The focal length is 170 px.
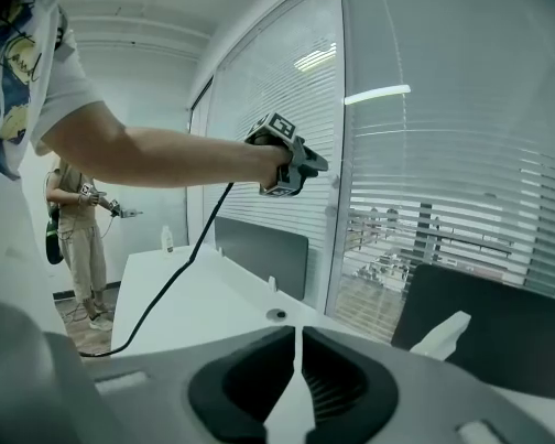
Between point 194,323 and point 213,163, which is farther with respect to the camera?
point 194,323

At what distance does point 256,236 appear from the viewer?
0.746m

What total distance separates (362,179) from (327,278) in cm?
30.4

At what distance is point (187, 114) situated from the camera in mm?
2297

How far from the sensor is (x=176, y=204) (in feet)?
7.472

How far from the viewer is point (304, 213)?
0.553 meters

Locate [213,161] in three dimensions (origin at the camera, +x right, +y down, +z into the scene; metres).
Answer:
(-0.096, -0.091, 0.241)

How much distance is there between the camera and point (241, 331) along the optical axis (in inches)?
16.11

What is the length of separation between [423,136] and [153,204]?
9.108ft

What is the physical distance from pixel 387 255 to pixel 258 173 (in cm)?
34.5

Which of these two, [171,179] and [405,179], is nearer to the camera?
[171,179]

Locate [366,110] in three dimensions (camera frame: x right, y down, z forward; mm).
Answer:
(232, -315, 384)

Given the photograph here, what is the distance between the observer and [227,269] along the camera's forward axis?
2.843ft

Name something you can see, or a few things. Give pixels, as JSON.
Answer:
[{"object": "person", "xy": [76, 240]}]

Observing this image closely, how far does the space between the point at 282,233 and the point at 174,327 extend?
0.474 meters

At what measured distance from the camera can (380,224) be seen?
14.36 inches

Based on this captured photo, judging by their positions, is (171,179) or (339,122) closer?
(171,179)

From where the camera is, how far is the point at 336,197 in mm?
454
